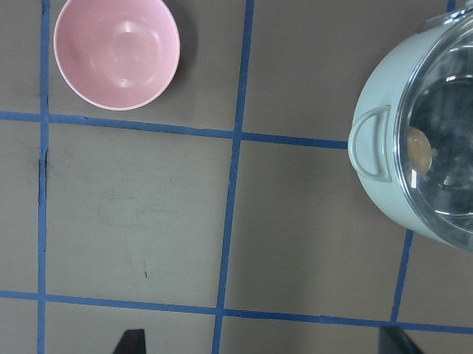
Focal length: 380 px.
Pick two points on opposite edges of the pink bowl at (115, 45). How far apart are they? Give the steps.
Real span ≈ 13.1 cm
Edge pixels: (55, 55), (178, 55)
Span in the image = 178 − 55 = 123 px
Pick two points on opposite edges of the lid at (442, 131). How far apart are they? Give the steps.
Real span ≈ 19.3 cm
Edge pixels: (442, 35), (442, 238)
Span in the image = 238 − 35 = 203 px
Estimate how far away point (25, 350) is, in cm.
52.5
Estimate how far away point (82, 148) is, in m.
0.478
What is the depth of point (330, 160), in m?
0.486
